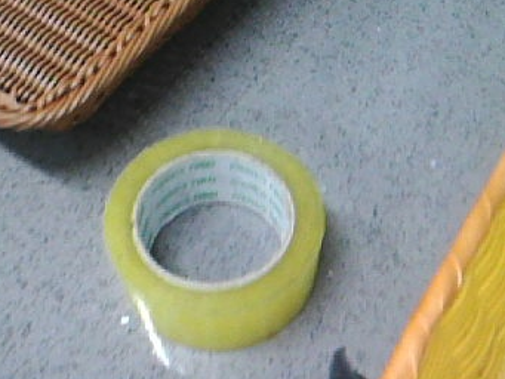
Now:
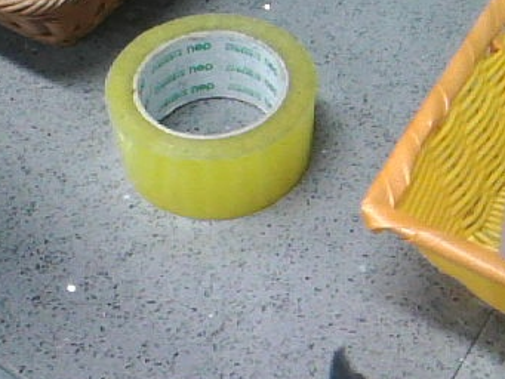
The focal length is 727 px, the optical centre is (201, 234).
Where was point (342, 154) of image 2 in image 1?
[349, 278]
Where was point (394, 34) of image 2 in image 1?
[408, 130]
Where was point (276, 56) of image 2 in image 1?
[282, 186]
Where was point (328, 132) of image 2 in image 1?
[334, 250]
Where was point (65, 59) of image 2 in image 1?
[63, 149]
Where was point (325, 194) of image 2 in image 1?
[329, 326]
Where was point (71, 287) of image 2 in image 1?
out of view
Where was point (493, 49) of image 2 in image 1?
out of view
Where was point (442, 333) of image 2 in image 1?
out of view
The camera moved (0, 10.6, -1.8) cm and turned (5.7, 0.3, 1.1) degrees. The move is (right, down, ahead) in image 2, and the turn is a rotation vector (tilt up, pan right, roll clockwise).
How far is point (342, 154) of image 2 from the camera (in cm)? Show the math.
In image 1: (349, 278)
Lens distortion: small
Without the rotation = (349, 278) rotated by (-5.7, -0.3, -1.1) degrees = (348, 348)
Disparity in y = 348 - 154 = 194 px
Pixels from centre = 348 - 234 = 114 px
Depth = (focal length * move down - pixels from centre * move ahead) / disparity = (727 * 10.6 - 114 * (-1.8)) / 194 = (7706.2 - (-205.2)) / 194 = 7911.4 / 194 = 40.8 cm
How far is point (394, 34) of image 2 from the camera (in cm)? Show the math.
In image 1: (408, 130)
Lens distortion: small
Without the rotation = (408, 130) rotated by (-5.7, -0.3, -1.1) degrees = (401, 199)
Disparity in y = 199 - 34 = 165 px
Pixels from centre = 199 - 234 = -35 px
Depth = (focal length * move down - pixels from centre * move ahead) / disparity = (727 * 10.6 - (-35) * (-1.8)) / 165 = (7706.2 - 63) / 165 = 7643.2 / 165 = 46.3 cm
